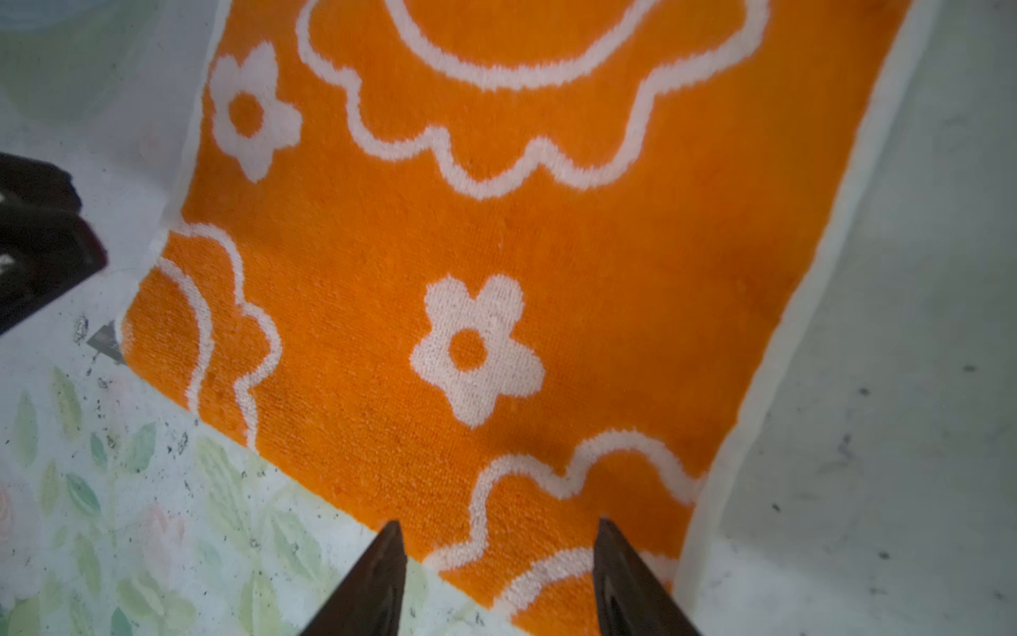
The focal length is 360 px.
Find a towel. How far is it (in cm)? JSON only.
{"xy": [506, 210], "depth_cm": 12.1}
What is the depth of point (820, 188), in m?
0.097
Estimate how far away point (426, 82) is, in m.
0.127
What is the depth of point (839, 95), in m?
0.094
